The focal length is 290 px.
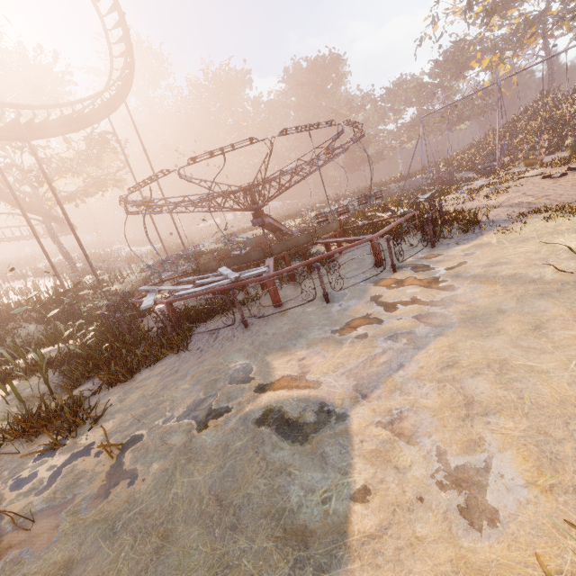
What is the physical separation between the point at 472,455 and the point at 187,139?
73.3 metres

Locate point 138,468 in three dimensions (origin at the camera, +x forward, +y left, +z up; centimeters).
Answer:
(345, 179, -216)

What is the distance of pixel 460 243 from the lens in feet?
25.8

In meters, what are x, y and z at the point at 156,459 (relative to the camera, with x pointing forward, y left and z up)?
(3.49, 1.60, -2.08)

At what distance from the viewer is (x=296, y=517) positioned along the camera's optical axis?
2355mm

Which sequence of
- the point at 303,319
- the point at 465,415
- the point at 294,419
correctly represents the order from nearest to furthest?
the point at 465,415, the point at 294,419, the point at 303,319

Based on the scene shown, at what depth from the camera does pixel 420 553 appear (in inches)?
74.1

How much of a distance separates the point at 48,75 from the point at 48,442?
32.6 metres

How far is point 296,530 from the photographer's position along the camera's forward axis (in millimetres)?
2246

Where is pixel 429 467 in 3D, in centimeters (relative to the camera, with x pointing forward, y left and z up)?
(239, -118, -149)

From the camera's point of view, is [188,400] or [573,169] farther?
[573,169]

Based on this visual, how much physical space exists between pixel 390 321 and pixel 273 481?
3217 millimetres

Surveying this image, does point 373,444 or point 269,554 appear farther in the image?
point 373,444

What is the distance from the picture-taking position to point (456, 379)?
125 inches

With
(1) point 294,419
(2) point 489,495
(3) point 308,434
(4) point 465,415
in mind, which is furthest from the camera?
(1) point 294,419

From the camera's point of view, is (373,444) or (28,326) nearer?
(373,444)

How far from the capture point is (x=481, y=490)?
210cm

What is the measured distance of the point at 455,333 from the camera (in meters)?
4.01

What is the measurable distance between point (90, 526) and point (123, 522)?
379mm

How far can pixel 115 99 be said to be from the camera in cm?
1870

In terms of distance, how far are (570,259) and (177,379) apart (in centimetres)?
713

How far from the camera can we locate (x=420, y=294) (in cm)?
568

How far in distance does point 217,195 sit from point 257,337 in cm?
809
